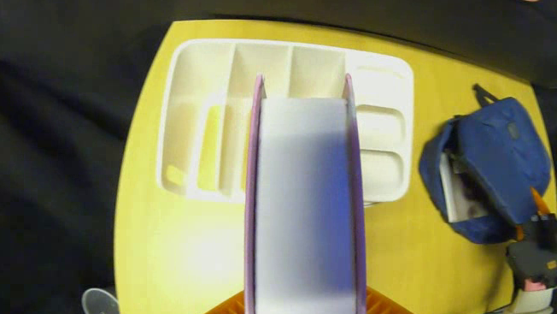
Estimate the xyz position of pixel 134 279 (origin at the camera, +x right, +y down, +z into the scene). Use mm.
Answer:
(-291, 260, 432)

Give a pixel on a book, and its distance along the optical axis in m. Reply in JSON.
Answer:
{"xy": [306, 244], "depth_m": 0.087}

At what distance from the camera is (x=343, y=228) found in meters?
0.089

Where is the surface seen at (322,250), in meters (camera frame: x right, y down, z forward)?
(0.014, 0.035, 0.085)

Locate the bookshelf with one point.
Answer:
(208, 109)

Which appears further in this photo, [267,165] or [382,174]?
[382,174]

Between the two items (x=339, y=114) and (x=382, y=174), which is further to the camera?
(x=382, y=174)

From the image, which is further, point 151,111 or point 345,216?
point 151,111

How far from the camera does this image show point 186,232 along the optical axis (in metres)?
0.462

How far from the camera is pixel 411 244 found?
1.590ft

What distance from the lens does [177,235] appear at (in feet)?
1.507

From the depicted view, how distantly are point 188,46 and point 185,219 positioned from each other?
12.94 inches

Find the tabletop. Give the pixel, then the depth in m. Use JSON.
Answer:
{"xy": [174, 262], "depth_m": 0.447}

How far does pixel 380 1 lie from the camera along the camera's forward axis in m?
0.397

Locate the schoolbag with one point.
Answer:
(491,168)

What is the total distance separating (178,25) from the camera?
53.9 centimetres

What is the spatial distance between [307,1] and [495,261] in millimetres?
792

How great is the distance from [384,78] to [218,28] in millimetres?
389

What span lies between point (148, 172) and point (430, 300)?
2.200 feet

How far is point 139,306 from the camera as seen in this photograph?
1.368ft

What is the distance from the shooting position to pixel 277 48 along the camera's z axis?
0.362 m
